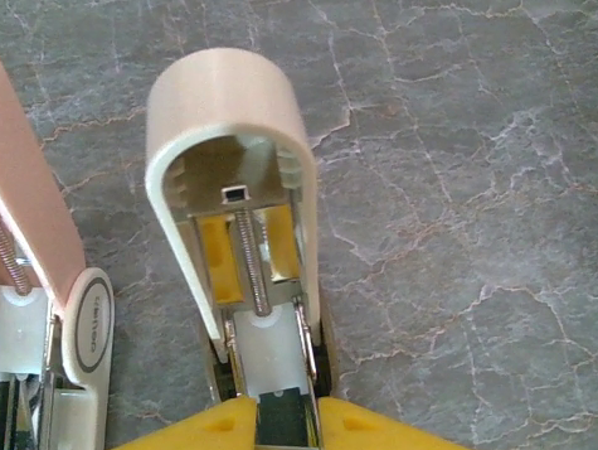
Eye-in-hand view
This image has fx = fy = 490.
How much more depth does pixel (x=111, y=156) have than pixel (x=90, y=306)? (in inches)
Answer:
0.9 inches.
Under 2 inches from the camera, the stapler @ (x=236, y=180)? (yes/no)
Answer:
No.
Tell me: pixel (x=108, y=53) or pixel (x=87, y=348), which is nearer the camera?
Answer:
Pixel (x=87, y=348).
